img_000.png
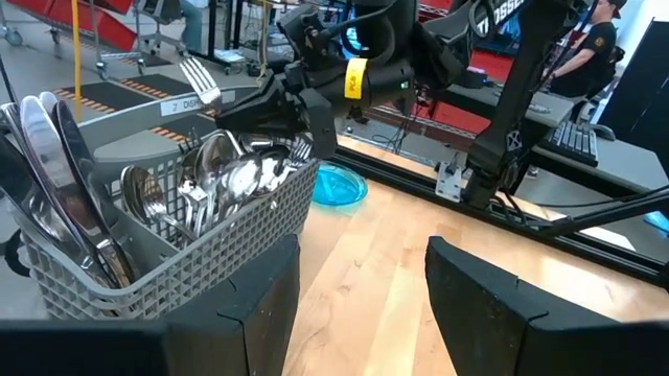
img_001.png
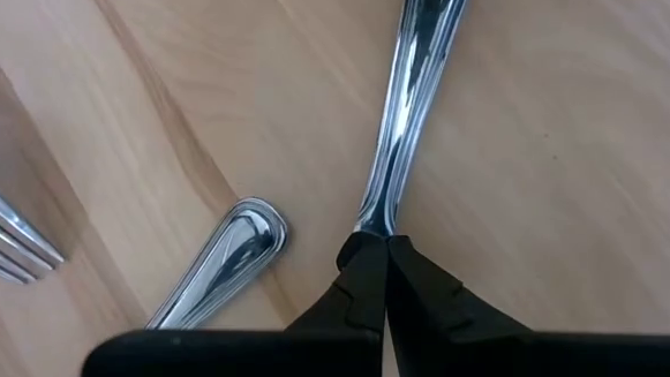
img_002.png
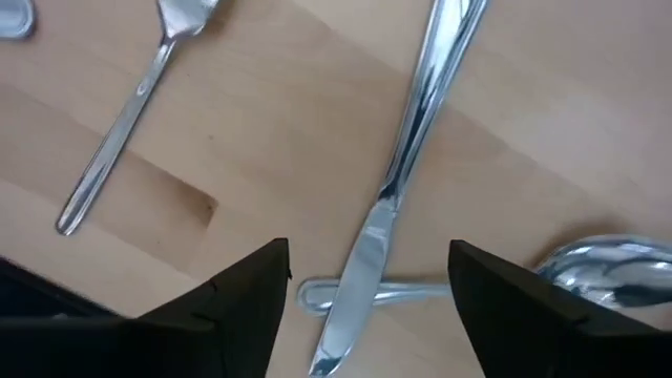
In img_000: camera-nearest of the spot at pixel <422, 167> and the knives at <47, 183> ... knives at <47, 183>
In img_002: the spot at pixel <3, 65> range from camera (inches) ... 5.7
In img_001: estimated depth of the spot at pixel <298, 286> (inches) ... 4.5
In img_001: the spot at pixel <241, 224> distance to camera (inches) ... 4.4
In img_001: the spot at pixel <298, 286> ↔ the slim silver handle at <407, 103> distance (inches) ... 2.5
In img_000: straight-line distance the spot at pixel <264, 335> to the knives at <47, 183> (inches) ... 8.8
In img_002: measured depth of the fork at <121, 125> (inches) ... 5.9
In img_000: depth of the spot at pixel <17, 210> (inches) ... 7.6
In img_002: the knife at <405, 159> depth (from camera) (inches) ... 5.9
